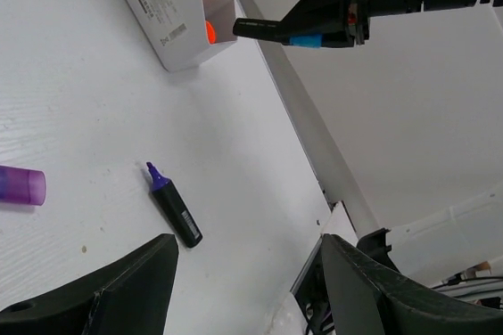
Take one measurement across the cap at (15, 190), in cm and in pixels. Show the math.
Physical span: about 2.6 cm
Endpoints: (14, 204), (19, 167)
Apparent span = sqrt((19 - 14)^2 + (204 - 167)^2) = 37 px
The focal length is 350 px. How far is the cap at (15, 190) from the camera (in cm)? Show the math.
Depth = focal length * physical span / apparent span = 350 * 2.6 / 37 = 24.6 cm
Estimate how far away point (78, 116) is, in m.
0.311
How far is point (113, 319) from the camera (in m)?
0.087
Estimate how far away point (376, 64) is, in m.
0.756
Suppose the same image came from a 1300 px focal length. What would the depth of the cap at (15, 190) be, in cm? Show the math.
Depth = focal length * physical span / apparent span = 1300 * 2.6 / 37 = 91.4 cm
